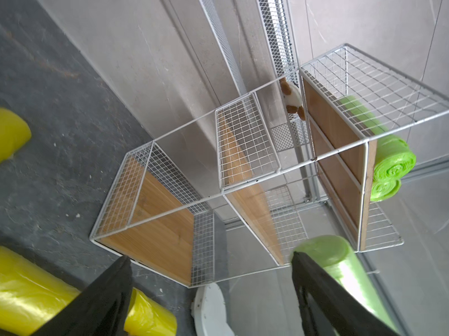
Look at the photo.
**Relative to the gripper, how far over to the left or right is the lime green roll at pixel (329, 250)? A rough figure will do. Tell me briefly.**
Just about 78 mm right.

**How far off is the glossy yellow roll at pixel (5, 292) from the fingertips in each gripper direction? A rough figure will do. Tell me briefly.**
I'd say 196 mm left, 96 mm down and 44 mm forward.

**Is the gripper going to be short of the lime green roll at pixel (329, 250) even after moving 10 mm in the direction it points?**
Yes.

